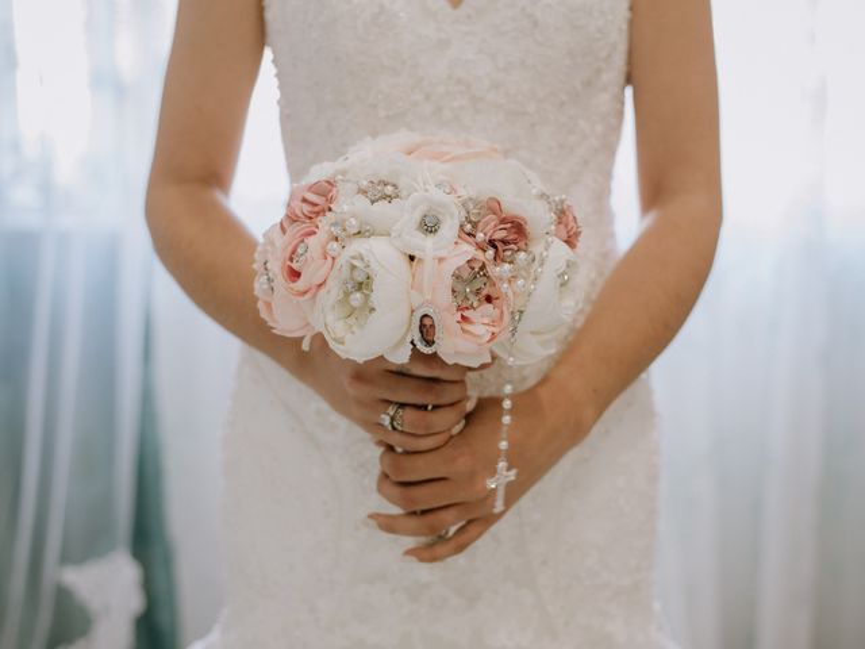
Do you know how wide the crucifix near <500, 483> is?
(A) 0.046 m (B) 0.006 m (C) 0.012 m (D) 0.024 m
(D) 0.024 m
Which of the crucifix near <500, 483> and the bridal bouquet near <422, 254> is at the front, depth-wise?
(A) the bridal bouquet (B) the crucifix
(A) the bridal bouquet
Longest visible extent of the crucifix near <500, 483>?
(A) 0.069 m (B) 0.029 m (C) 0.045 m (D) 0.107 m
(C) 0.045 m
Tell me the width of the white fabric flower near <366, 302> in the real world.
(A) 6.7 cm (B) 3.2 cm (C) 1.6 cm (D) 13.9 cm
(A) 6.7 cm
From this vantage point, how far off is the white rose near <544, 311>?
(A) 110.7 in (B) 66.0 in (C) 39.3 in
(C) 39.3 in
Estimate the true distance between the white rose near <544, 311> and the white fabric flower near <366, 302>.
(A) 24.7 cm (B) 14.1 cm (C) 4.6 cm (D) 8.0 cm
(B) 14.1 cm
